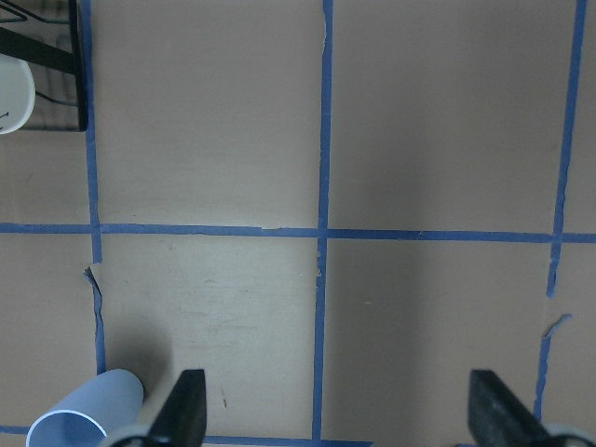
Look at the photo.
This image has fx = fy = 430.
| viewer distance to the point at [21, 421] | 19.6 in. |
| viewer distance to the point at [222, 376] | 18.9 in. |
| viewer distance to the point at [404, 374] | 18.6 in. |
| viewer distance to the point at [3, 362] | 19.1 in. |
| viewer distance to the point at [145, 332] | 18.7 in. |
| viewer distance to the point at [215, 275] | 18.2 in. |
